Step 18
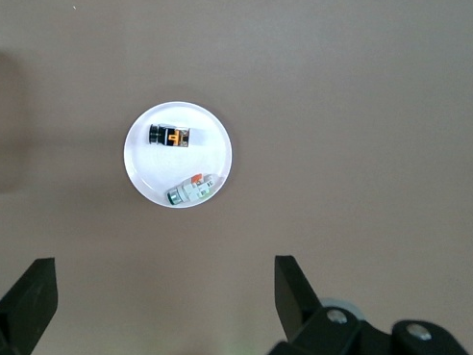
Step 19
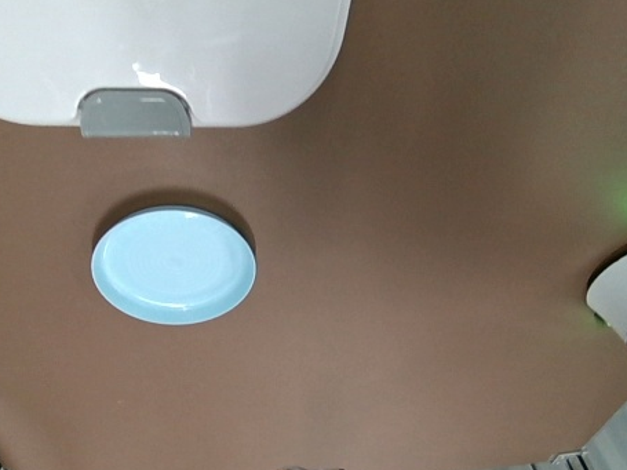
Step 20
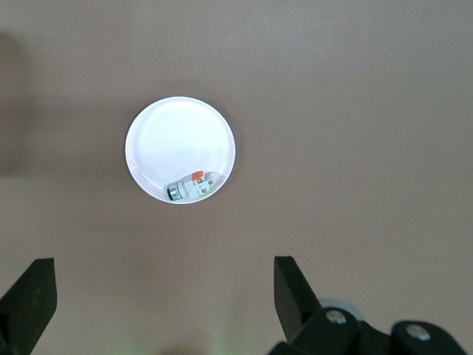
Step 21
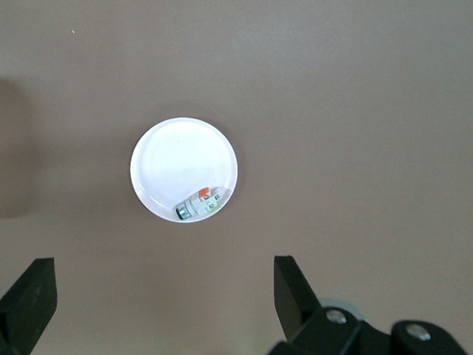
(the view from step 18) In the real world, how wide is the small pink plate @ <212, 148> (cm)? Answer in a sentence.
The width across the small pink plate @ <212, 148> works out to 18.5 centimeters.
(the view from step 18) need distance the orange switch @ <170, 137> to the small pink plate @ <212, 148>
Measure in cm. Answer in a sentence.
The distance of the orange switch @ <170, 137> from the small pink plate @ <212, 148> is about 8.1 centimeters.
